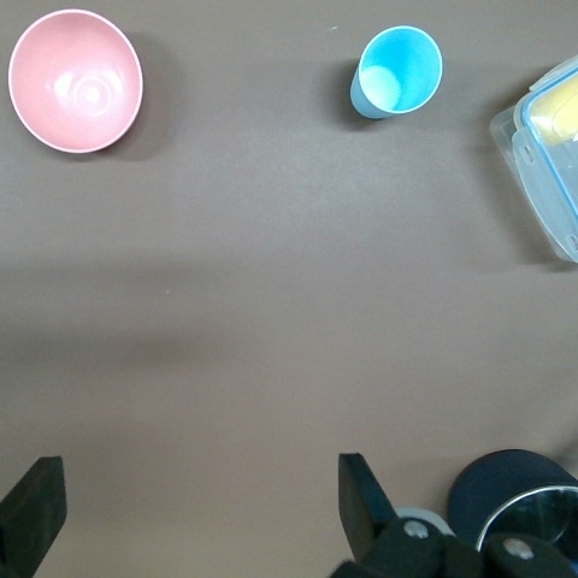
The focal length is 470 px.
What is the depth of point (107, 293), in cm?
54.6
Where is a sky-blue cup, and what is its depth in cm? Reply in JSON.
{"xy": [397, 75], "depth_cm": 49.0}
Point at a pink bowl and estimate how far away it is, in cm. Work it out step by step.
Pixel: (75, 65)
Edges: (9, 81), (142, 81)
Size in pixels = 142 - 9 = 133 px
Real size ~ 13.3 cm
Depth = focal length * real size / size in pixels = 470 * 13.3 / 133 = 47.0 cm
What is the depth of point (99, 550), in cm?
61.0
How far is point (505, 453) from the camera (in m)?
0.564
